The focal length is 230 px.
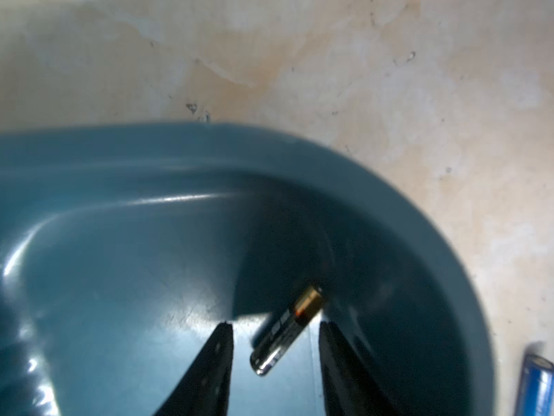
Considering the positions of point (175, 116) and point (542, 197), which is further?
point (542, 197)

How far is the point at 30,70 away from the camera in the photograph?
83mm

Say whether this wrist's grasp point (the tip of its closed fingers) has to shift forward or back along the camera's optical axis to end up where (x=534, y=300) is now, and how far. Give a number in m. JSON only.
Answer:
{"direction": "forward", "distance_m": 0.024}

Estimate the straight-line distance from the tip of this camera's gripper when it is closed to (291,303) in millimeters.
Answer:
18

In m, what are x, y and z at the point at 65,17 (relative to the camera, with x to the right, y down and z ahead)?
(-0.078, -0.066, 0.081)

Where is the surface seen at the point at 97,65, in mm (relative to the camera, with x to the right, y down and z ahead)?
(-69, -51, 85)

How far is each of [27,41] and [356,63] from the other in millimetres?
125

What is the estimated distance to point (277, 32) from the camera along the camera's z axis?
0.089 m

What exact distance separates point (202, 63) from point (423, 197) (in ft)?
0.350

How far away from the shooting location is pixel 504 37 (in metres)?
0.097

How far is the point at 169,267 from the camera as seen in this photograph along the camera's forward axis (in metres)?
0.099

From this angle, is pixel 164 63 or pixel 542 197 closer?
pixel 164 63

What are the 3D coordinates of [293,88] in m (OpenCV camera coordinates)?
(0.006, -0.045, 0.093)

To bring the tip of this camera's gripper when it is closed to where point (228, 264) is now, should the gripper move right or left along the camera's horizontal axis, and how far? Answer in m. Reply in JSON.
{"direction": "left", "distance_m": 0.017}

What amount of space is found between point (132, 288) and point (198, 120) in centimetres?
7.3

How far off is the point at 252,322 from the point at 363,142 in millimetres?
89

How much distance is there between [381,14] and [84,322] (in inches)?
6.74

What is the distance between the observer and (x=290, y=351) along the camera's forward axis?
4.41 inches

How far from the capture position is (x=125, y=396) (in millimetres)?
107

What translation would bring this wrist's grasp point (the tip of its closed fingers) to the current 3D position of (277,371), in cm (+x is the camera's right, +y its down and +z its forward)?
(0.4, 2.4, 1.8)

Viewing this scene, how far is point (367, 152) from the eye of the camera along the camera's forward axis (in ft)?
0.329

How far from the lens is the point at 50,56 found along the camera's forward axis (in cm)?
8.3

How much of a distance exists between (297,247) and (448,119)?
81mm

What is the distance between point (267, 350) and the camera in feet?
0.355
